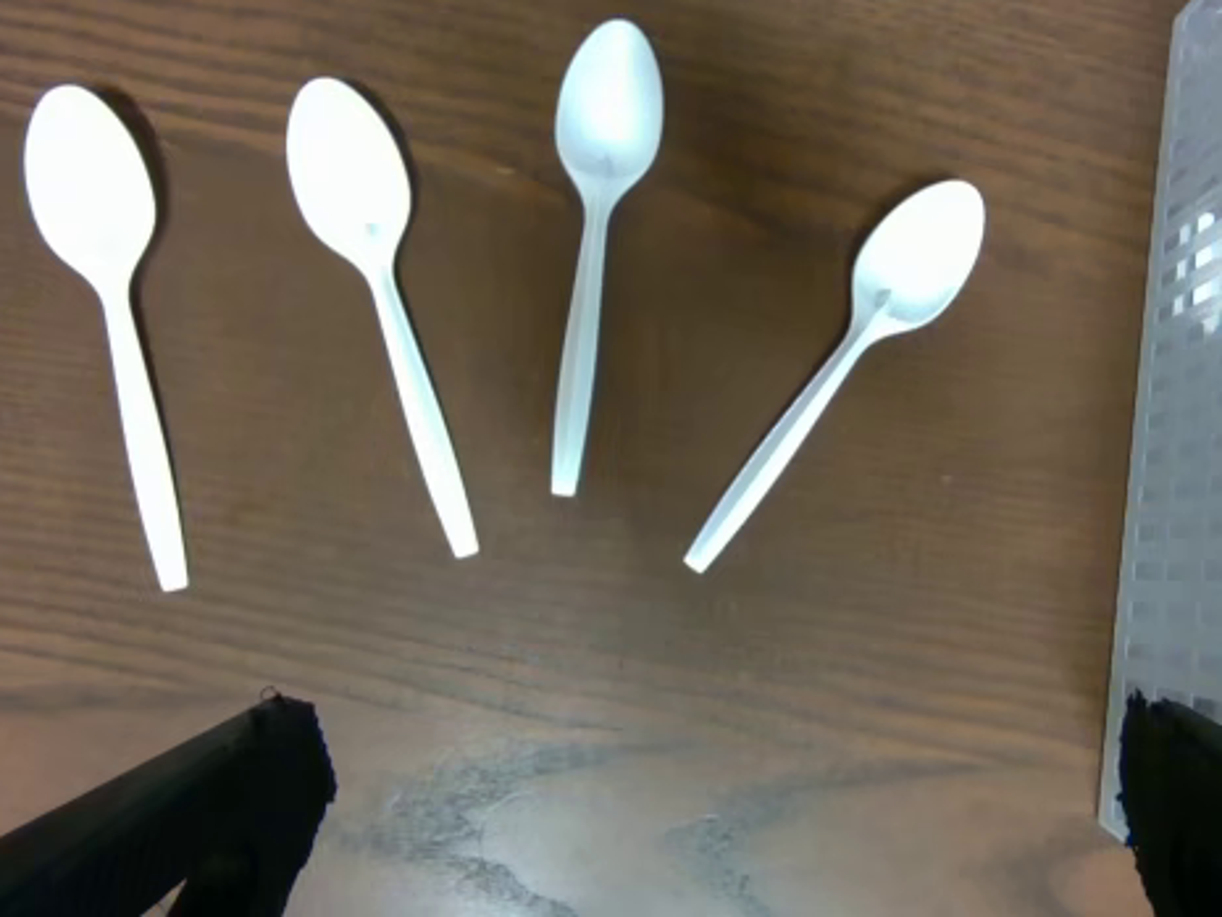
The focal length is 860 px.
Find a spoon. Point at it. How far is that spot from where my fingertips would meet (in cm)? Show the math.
Where the fingertips would meet: pixel (705, 749), depth ≈ 9.5 cm
Spoon: pixel (913, 264), depth ≈ 30.9 cm
Ahead = object depth − fingertip depth = 30.9 − 9.5 = 21.4 cm
Right of the fingertips ≈ 7.3 cm
Down from the fingertips ≈ -10.0 cm
Distance = √(ahead² + right² + down²) = √(21.4² + 7.3² + (-10.0)²) = 24.7 cm
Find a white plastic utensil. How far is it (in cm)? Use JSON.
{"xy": [85, 169], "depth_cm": 28.3}
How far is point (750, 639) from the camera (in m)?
0.294
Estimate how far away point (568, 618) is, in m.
0.289
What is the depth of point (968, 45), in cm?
33.4
